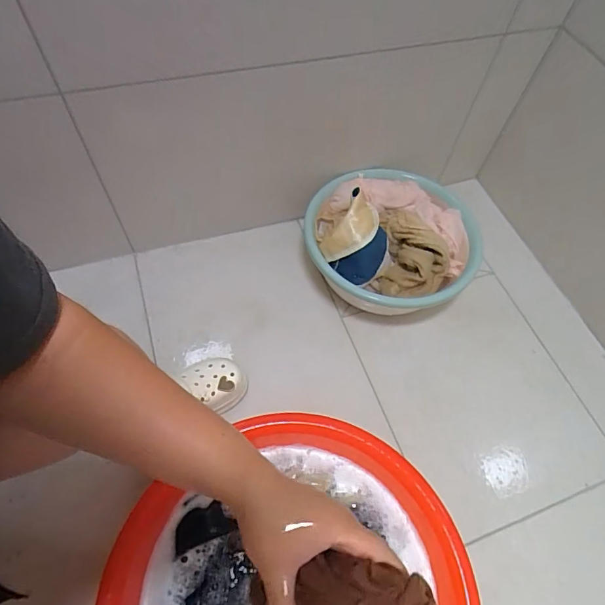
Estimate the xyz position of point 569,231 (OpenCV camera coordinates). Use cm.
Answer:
(62.4, -16.6, 98.3)

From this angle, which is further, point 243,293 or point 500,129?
point 500,129

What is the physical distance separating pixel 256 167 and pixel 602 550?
40.99 inches

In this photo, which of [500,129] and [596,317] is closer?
[596,317]

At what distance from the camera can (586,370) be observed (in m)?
1.011

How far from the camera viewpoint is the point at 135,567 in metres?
0.577

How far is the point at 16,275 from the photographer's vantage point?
0.269 m

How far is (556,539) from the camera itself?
2.538 ft

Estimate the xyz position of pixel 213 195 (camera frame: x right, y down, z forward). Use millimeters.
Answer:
(-226, -273, 1075)

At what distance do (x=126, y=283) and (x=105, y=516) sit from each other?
1.665 ft

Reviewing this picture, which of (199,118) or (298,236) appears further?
(298,236)

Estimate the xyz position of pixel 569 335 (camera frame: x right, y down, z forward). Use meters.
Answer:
(0.649, 0.080, 1.025)

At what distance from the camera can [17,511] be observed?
0.732 m

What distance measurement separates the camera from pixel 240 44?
0.703 meters

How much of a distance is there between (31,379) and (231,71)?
0.683 m

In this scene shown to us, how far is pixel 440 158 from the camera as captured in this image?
120.2cm

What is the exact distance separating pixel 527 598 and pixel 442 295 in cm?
55.0

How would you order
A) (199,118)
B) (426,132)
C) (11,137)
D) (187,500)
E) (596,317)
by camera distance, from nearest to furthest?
(187,500) → (11,137) → (199,118) → (596,317) → (426,132)

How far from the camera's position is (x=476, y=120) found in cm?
113.6

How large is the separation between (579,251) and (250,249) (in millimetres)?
777

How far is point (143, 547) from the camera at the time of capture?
1.929ft

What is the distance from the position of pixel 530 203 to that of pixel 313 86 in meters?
0.616

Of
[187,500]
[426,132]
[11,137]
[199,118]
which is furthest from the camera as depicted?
[426,132]
